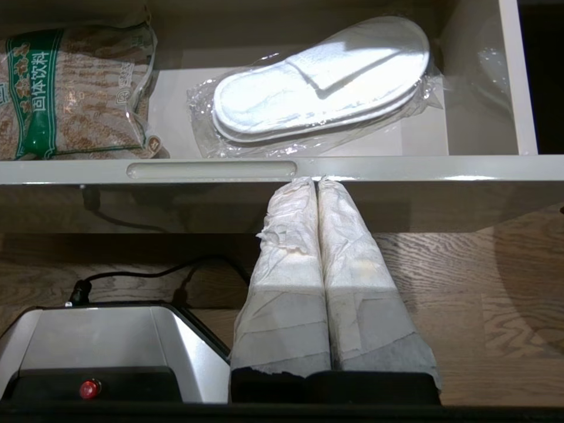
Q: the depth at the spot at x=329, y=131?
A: Approx. 47.3 cm.
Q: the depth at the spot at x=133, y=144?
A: Approx. 46.6 cm.
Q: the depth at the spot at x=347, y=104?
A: Approx. 44.9 cm.
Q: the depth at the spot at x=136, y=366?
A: Approx. 58.1 cm.
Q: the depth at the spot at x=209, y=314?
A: Approx. 83.1 cm.
